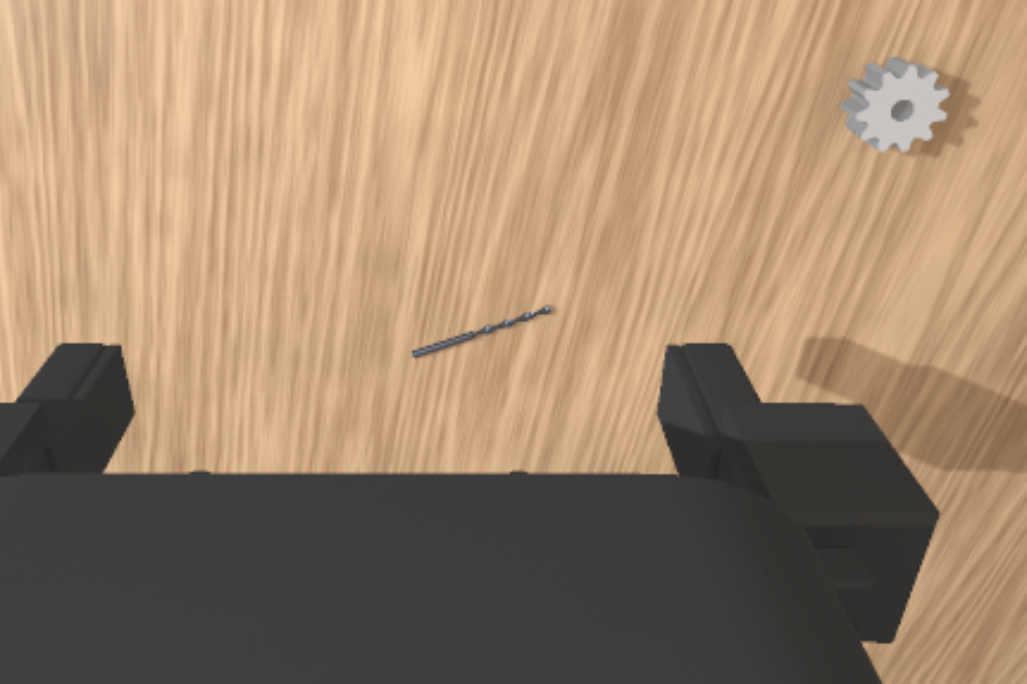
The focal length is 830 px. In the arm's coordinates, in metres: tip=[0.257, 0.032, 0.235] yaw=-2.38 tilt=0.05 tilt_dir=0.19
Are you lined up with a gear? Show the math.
Gear: pixel (894, 103)
Where the gripper would land: (439, 134)
Gap right in the picture ≈ 0.134 m
Gap up in the picture ≈ 0.016 m
Picture right, in the arm's axes = (cos(yaw), sin(yaw)) = (cos(-2.38), sin(-2.38)) = (-0.724, -0.690)
Picture up, in the arm's axes = (-sin(yaw), cos(yaw)) = (0.690, -0.724)
Move = gap right * picture right + gap up * picture up = 0.134 * (-0.724, -0.690) + 0.016 * (0.690, -0.724) = (-0.086, -0.104) m
Target = tip + move = (0.257, 0.032) + (-0.086, -0.104) = (0.171, -0.072) m
Distance to move = sqrt((-0.086)^2 + (-0.104)^2) = 0.135 m
Lined up (within 0.02 m)? 0.135 >= 0.02, so no
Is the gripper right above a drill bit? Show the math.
Drill bit: pixel (480, 332)
Where the gripper would land: (439, 134)
Gap right in the picture ≈ 0.014 m
Gap up in the picture ≈ -0.072 m
Picture right, in the arm's axes = (cos(yaw), sin(yaw)) = (cos(-2.38), sin(-2.38)) = (-0.724, -0.690)
Picture up, in the arm's axes = (-sin(yaw), cos(yaw)) = (0.690, -0.724)
Move = gap right * picture right + gap up * picture up = 0.014 * (-0.724, -0.690) + (-0.072) * (0.690, -0.724) = (-0.060, 0.042) m
Target = tip + move = (0.257, 0.032) + (-0.060, 0.042) = (0.197, 0.074) m
Distance to move = sqrt((-0.060)^2 + 0.042^2) = 0.073 m
Lined up (within 0.02 m)? 0.073 >= 0.02, so no
